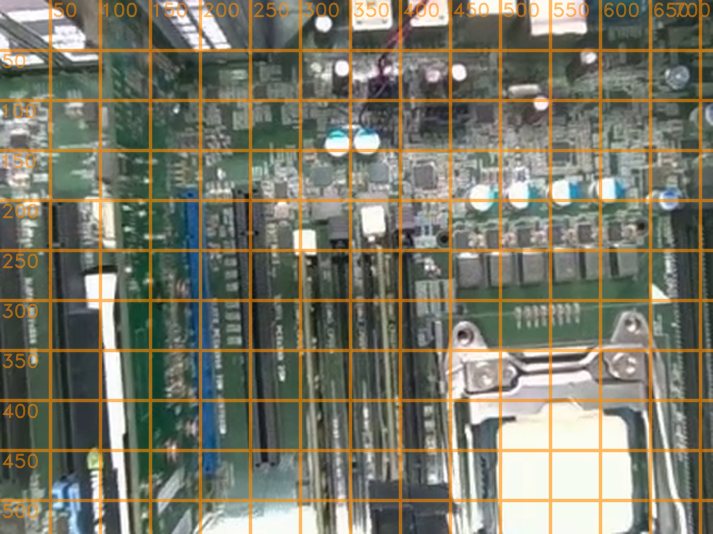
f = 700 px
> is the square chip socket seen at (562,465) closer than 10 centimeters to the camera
No
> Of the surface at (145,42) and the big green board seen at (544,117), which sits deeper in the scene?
big green board seen at (544,117)
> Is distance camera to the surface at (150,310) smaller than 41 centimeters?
Yes
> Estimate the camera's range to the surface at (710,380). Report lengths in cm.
23.3
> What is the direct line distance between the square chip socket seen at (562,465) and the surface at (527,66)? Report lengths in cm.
13.2
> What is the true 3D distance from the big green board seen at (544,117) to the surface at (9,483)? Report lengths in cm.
21.5
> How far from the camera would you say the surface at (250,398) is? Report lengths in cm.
23.0
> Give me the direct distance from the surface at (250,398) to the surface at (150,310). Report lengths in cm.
6.5
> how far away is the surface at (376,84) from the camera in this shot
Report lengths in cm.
21.4
